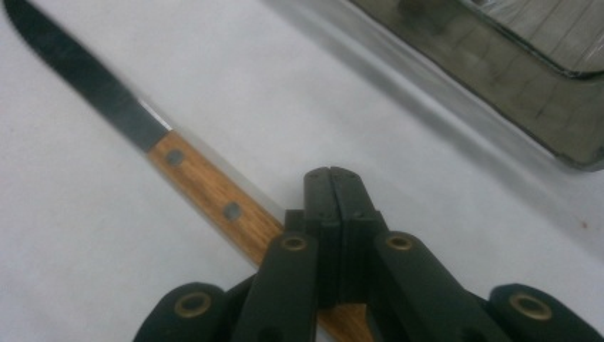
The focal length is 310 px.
From the camera, how far is the spot at (x=69, y=34) in inches? Roughly is fine. Tell me briefly.
The distance between the lens and the spot at (x=69, y=34) is 5 in.
What's the camera depth reading for the spot at (x=469, y=174) in inches? Roughly is fine. Tell me briefly.
The spot at (x=469, y=174) has a depth from the camera of 5 in.
How much distance separates the camera from the spot at (x=214, y=106) in inches? Roughly is fine. Tell me briefly.
Along the camera's viewing axis, the spot at (x=214, y=106) is 5 in out.
